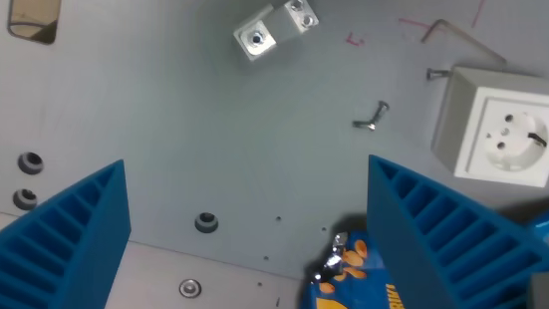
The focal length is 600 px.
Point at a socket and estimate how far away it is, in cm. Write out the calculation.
Pixel: (496, 131)
Endpoints: (490, 181), (504, 73)
Span in pixels = √((504 - 490)² + (181 - 73)²) = 109 px
Real span ≈ 7.3 cm
Depth = focal length × real span / span in pixels = 600 × 7.3 / 109 = 40.2 cm
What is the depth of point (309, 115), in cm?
43.5
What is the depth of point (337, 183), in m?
0.456
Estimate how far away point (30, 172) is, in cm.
45.3
